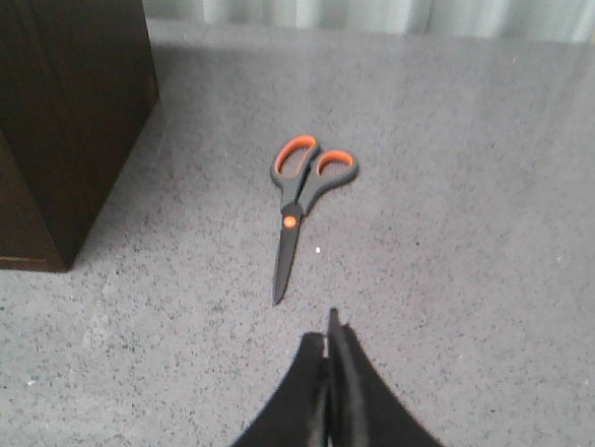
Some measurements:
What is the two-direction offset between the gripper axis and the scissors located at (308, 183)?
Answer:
1.8 cm to the left, 4.3 cm down
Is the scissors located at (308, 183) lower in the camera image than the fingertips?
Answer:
no
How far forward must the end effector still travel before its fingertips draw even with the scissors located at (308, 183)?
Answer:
about 33.0 cm
